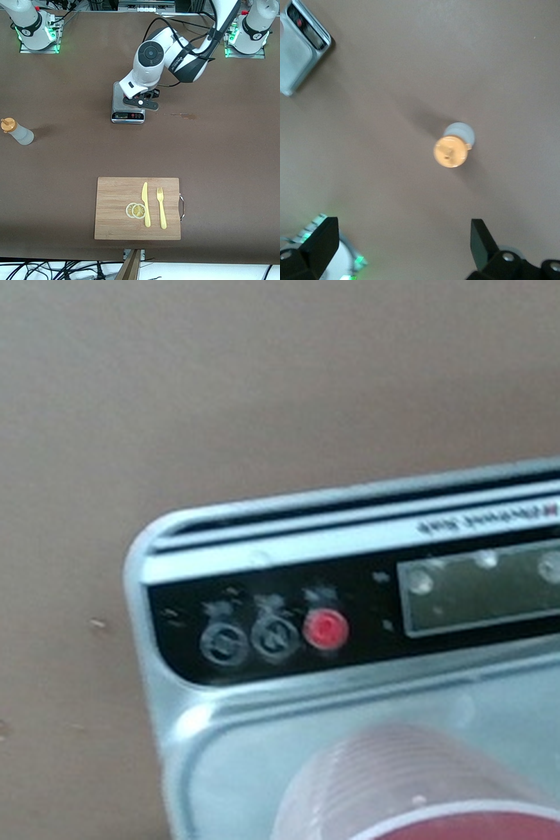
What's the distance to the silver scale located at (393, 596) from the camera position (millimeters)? ~255 mm
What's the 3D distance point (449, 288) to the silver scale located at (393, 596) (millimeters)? ~91 mm
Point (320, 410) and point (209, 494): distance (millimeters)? ~41 mm
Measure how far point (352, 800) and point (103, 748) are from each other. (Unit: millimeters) ~116 mm
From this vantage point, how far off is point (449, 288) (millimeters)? ~261 mm
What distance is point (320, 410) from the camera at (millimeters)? ~264 mm
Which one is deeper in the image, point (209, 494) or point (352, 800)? Point (209, 494)
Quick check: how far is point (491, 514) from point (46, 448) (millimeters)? ~130 mm
